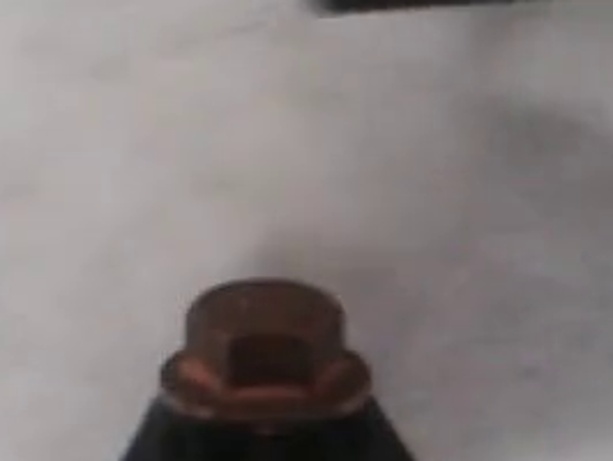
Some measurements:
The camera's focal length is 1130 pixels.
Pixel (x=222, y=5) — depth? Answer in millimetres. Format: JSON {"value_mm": 128}
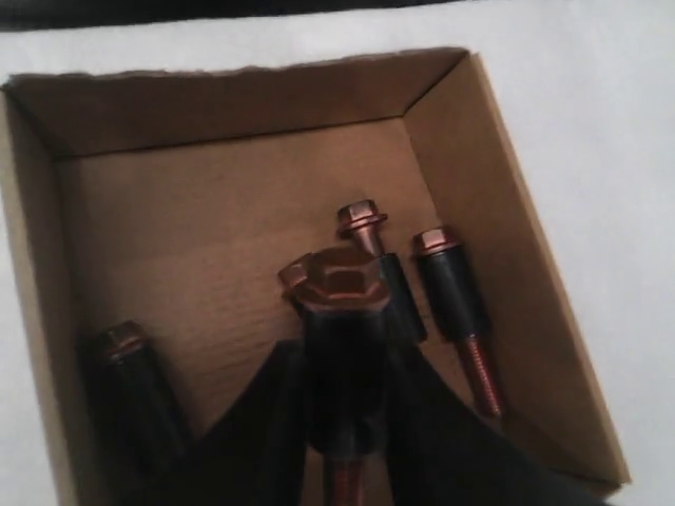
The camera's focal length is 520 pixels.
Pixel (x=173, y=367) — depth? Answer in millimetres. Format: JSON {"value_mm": 171}
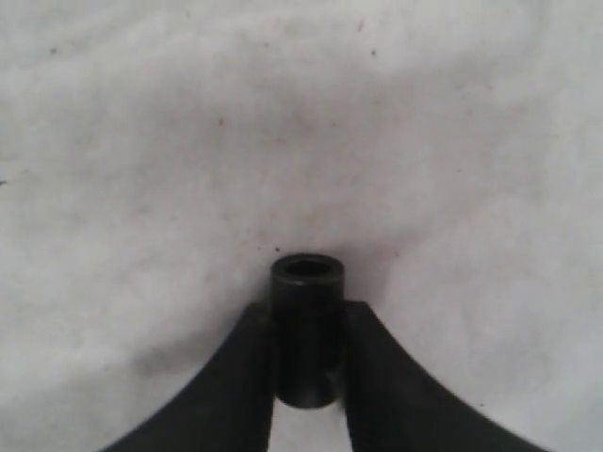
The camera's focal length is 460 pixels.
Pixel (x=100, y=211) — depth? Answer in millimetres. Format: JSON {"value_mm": 104}
